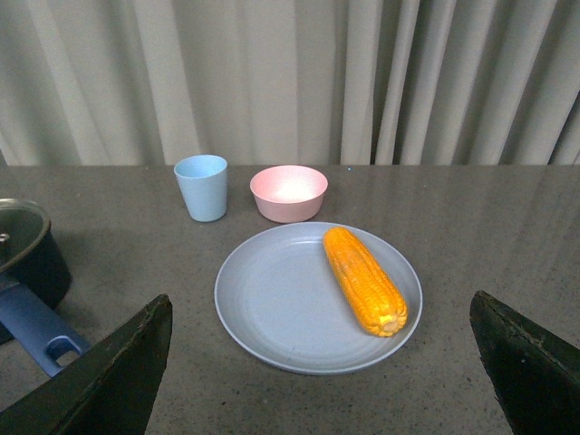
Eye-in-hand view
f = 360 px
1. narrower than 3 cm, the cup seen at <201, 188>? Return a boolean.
False
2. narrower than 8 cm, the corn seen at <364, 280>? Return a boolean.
True
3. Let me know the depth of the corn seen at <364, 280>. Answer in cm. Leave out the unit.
37.2
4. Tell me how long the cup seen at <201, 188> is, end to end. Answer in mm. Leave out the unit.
102
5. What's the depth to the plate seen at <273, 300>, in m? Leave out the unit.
0.407
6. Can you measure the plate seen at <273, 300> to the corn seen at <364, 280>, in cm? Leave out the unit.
10.6
